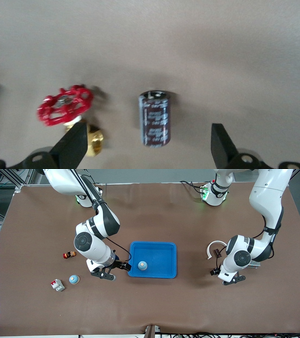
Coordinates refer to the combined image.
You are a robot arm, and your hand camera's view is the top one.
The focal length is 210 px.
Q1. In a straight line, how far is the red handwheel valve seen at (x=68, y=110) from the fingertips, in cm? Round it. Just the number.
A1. 8

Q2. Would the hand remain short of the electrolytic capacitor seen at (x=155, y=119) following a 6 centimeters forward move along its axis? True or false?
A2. false

